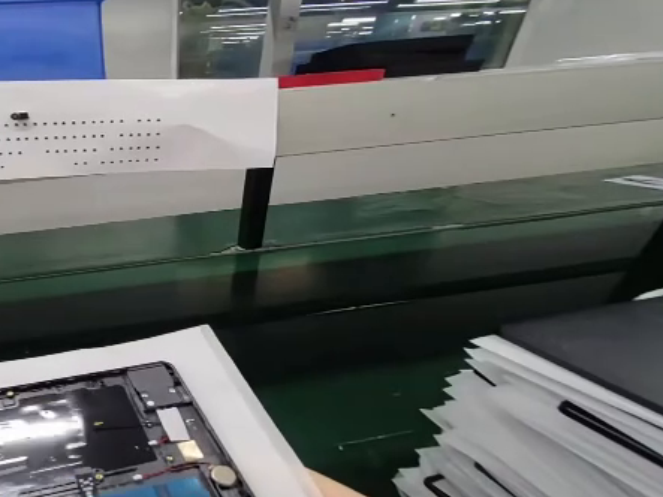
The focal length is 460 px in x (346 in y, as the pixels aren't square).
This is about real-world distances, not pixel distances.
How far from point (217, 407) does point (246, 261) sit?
3.336ft

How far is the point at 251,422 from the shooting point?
0.215 m

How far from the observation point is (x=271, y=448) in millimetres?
207

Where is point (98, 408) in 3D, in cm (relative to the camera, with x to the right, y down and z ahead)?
(-9.6, 9.9, 19.3)

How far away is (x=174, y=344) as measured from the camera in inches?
9.47

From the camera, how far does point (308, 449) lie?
1.810 feet

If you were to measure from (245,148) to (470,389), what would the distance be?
31.0cm

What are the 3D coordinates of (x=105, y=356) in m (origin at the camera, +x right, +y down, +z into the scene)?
(-0.104, 0.074, 0.219)

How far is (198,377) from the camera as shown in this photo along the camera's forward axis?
22.8 cm

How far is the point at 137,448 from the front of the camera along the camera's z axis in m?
0.183

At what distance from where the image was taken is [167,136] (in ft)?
0.872

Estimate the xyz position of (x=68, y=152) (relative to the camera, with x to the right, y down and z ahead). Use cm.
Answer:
(-13.2, -7.5, 23.6)

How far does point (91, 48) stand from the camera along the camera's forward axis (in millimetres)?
538

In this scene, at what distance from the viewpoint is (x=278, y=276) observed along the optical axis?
4.007ft

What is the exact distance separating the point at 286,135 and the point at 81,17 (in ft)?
1.369
